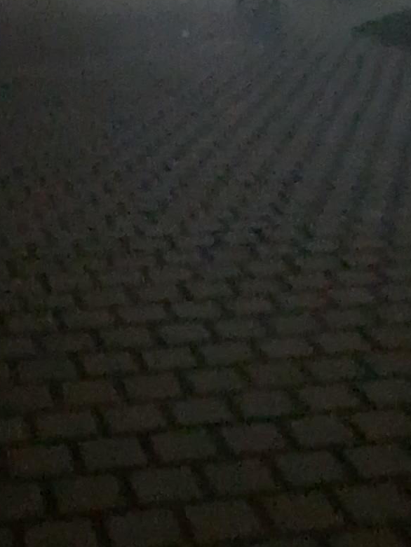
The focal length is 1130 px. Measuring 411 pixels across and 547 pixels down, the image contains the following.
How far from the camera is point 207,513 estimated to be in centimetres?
272

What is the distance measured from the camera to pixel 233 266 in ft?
14.7

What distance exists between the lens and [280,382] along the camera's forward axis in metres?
3.46

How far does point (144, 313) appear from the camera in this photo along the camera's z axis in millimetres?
3996

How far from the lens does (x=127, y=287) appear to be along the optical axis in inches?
167
